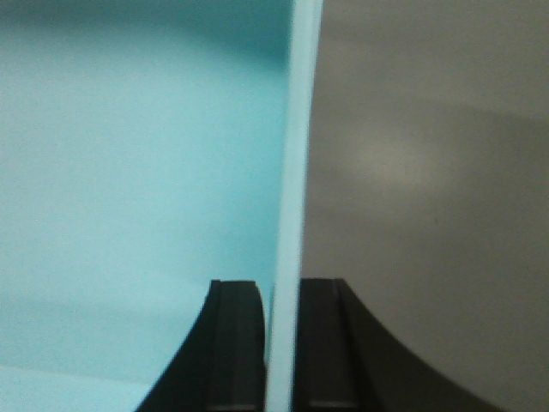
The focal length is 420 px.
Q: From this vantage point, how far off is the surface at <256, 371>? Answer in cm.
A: 8
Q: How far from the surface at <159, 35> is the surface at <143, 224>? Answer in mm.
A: 94
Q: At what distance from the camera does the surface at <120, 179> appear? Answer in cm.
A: 22
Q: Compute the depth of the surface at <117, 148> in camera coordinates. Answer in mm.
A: 214
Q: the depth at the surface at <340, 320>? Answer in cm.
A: 10
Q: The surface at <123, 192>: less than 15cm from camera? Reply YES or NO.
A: NO
